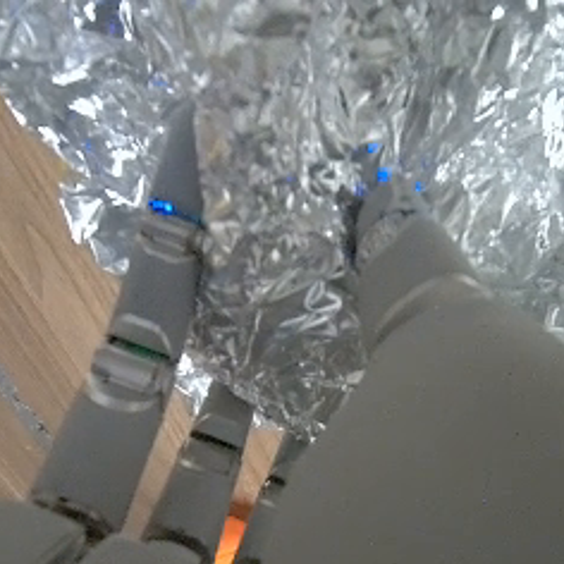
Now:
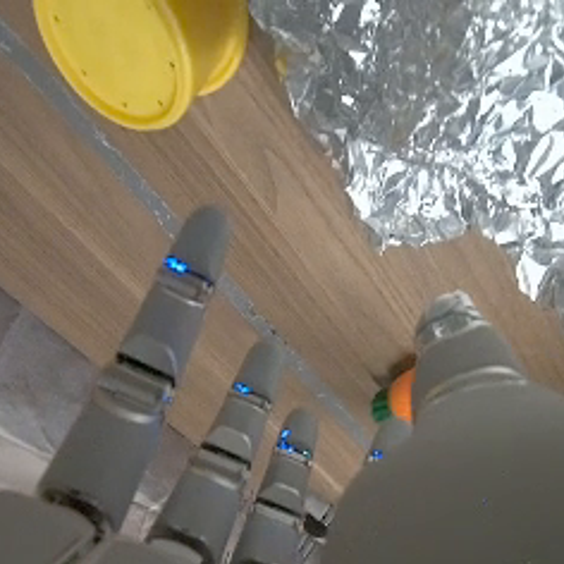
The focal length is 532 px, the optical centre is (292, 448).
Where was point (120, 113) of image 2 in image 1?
out of view
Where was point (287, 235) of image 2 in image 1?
[57, 331]
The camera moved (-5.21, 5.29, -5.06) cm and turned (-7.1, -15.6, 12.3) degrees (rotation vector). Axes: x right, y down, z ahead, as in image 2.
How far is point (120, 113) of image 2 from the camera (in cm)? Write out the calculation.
Match in image 1: out of view, so can't triangulate
Estimated depth ≈ 24.1 cm
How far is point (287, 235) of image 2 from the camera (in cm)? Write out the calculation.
Match in image 1: (57, 331)
Lens distortion: small, but non-square pixels can throw off triangulation
Estimated depth ≈ 32.8 cm
